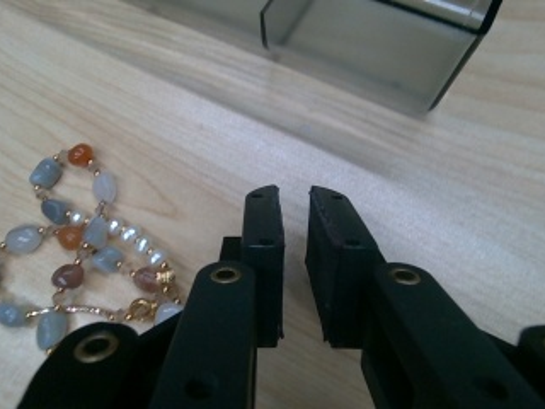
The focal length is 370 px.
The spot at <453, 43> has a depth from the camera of 9 centimeters.
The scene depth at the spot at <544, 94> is 13 centimeters.
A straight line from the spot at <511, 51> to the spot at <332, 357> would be 13 centimeters long.
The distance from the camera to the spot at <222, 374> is 5 centimeters.
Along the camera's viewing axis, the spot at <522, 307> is 11 centimeters out.
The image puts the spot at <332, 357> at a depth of 11 centimeters.
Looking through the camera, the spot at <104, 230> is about 12 centimeters away.
